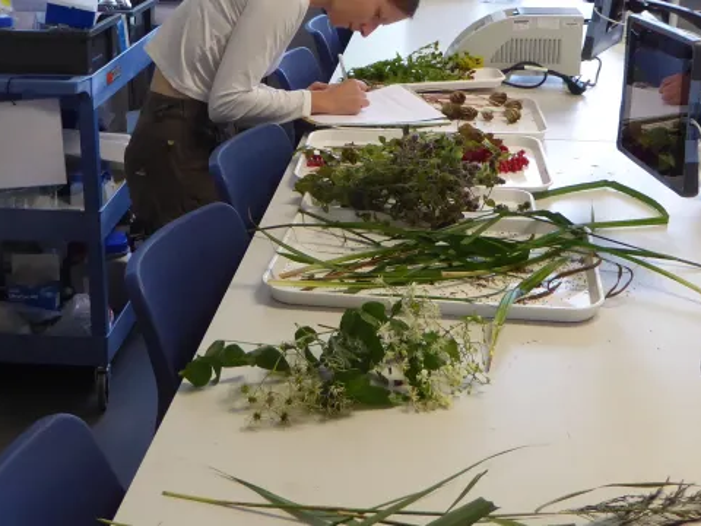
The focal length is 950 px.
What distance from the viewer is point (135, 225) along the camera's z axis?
2.67 metres

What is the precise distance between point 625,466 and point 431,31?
2.92 meters

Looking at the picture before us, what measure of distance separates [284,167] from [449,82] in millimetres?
685

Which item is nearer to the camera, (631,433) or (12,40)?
(631,433)

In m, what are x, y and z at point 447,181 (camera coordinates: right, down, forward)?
(0.17, -0.15, 1.71)

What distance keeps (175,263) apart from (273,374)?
394 mm

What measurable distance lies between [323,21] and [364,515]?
320cm

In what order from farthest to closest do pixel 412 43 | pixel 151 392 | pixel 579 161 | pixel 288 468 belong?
pixel 412 43
pixel 151 392
pixel 579 161
pixel 288 468

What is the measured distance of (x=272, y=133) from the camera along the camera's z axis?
229cm

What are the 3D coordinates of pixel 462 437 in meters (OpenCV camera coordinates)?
(0.14, 0.21, 1.17)

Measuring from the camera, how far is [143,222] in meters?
2.54

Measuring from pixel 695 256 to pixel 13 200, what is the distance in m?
1.81

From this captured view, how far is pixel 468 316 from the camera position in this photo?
57.1 inches

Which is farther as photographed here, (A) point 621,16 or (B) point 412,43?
(B) point 412,43

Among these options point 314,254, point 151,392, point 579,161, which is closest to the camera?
point 314,254

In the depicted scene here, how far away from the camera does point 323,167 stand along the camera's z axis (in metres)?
1.91

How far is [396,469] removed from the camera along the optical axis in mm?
1098

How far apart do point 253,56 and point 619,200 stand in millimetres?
893

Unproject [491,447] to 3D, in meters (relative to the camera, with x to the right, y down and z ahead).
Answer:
(0.17, 0.22, 1.15)

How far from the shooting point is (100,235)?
8.53ft

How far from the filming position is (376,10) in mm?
2360

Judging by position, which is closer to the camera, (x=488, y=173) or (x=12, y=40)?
(x=488, y=173)

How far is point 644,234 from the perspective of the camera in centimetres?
183
